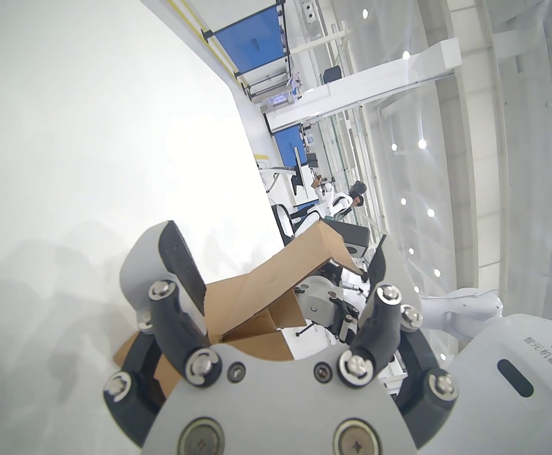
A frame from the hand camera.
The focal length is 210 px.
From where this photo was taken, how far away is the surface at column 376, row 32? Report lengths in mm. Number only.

4437

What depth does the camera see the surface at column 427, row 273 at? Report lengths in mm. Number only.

6021

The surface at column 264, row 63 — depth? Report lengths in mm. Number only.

3613

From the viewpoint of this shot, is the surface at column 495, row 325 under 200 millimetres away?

no

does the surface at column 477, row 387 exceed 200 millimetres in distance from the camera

yes

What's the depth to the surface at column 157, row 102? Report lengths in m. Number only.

0.255

